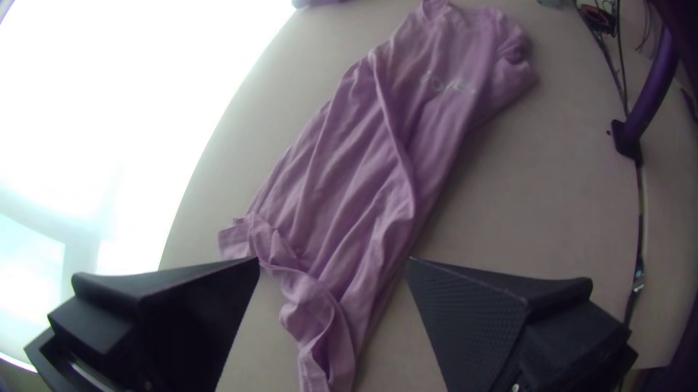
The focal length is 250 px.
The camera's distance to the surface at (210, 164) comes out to 0.474 m.
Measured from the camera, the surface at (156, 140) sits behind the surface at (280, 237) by 0.237 m.
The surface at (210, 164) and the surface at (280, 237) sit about 0.291 m from each other.
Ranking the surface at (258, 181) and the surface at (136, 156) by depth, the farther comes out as the surface at (136, 156).
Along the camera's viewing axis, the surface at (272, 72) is 0.486 m out.
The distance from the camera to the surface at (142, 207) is 0.525 m.
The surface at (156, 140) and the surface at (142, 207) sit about 0.180 m from each other.
